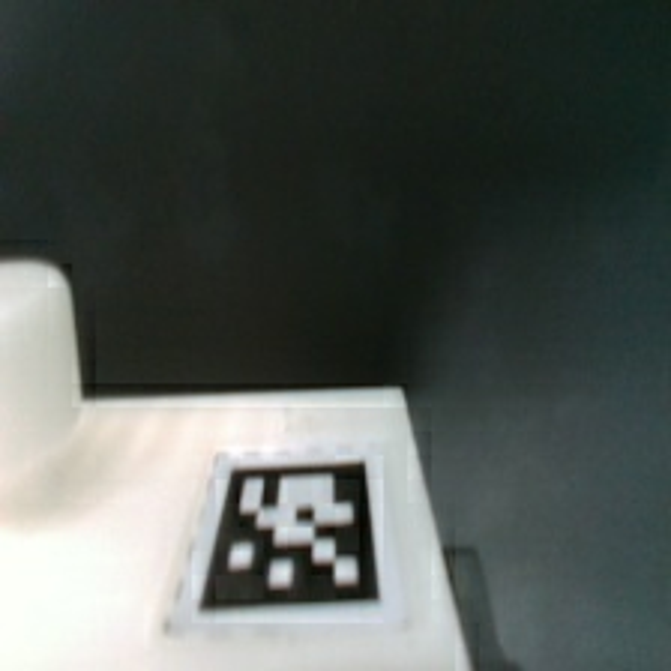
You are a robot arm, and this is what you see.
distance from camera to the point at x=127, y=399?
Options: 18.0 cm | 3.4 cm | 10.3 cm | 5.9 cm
10.3 cm
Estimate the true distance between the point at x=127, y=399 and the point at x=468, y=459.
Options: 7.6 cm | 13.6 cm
7.6 cm
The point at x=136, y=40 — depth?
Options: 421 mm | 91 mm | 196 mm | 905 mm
91 mm
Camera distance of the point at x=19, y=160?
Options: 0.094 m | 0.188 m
0.094 m
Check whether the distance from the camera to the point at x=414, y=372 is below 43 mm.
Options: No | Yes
No
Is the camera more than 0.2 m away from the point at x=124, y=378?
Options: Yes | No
No
